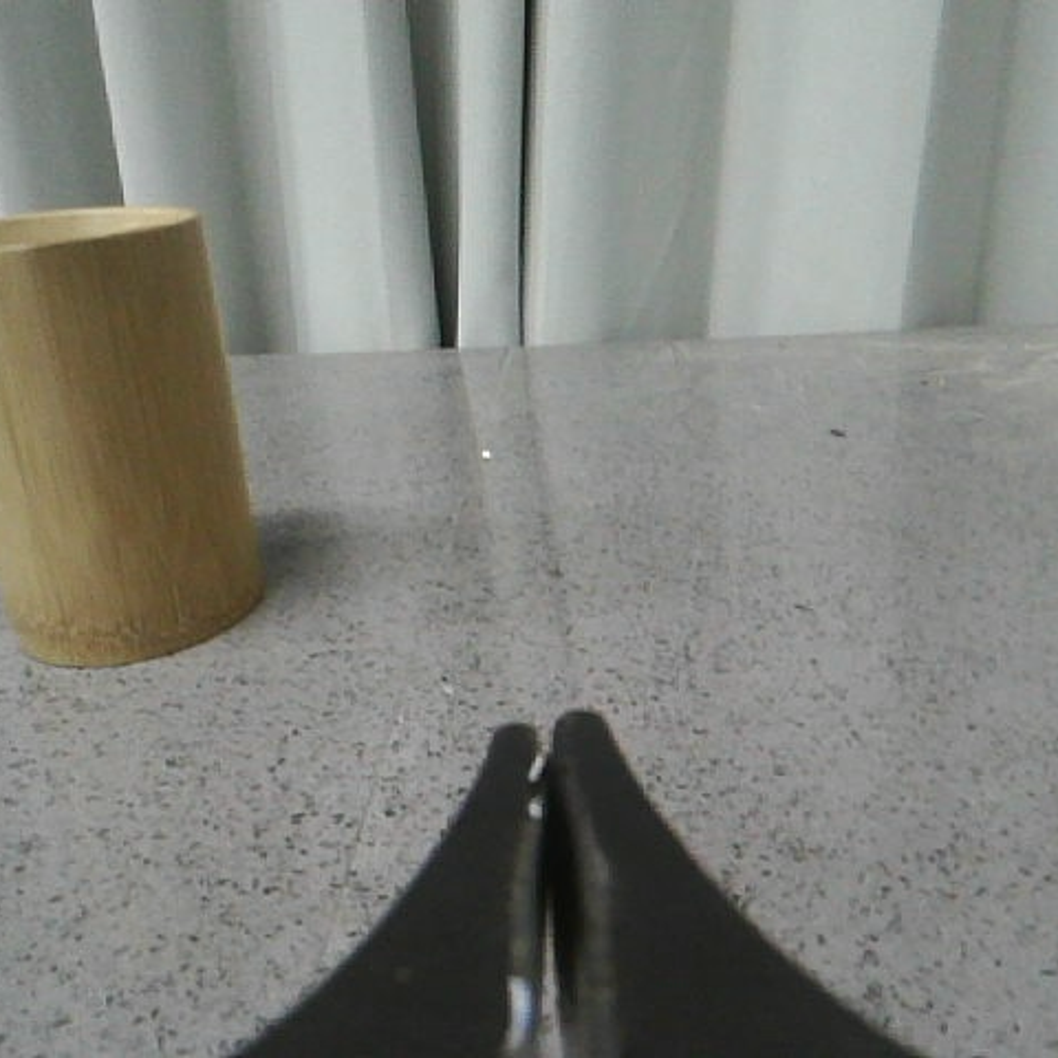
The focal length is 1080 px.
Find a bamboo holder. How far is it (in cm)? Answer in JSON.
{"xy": [71, 318], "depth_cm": 29.3}
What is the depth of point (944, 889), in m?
0.230
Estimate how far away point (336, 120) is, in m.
0.639
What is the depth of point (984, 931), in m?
0.219
